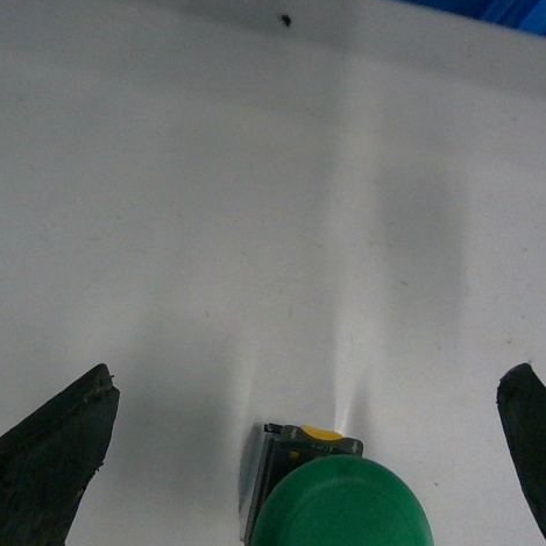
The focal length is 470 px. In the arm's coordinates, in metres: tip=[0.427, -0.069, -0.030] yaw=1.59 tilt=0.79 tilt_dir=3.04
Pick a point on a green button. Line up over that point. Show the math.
Green button: at (342, 504)
Where the gripper would land: (268, 388)
Gap right in the picture: about 0.005 m
Gap up in the picture: about -0.023 m
Picture right, in the arm's axes = (cos(yaw), sin(yaw)) = (cos(1.59), sin(1.59)) = (-0.019, 1.000)
Picture up, in the arm's axes = (-sin(yaw), cos(yaw)) = (-1.000, -0.019)
Move = gap right * picture right + gap up * picture up = 0.005 * (-0.019, 1.000) + (-0.023) * (-1.000, -0.019) = (0.023, 0.005) m
Goal = tip + move = (0.427, -0.069) + (0.023, 0.005) = (0.450, -0.064) m
Length of the move = sqrt(0.023^2 + 0.005^2) = 0.024 m
Lined up before the move (within 0.02 m)? 0.024 >= 0.02, so no
